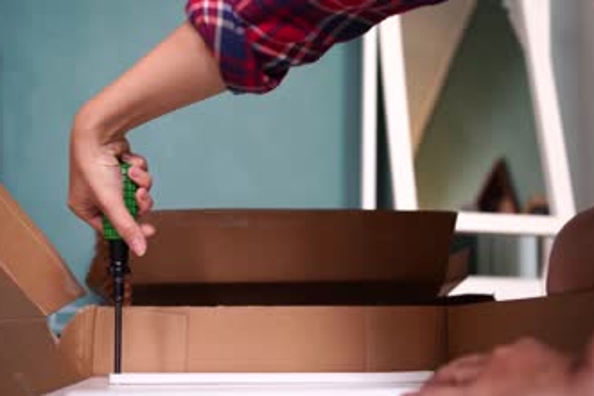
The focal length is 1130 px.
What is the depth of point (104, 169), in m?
1.027
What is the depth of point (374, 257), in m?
1.252
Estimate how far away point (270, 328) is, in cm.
116.0
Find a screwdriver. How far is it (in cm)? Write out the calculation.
Pixel: (119, 262)
Endpoints: (113, 371), (124, 163)
Size in pixels = sqrt((124 - 113)^2 + (371 - 163)^2) = 208 px
Actual size: about 20.0 cm
Distance = focal length * actual size / size in pixels = 1130 * 20.0 / 208 = 108.7 cm
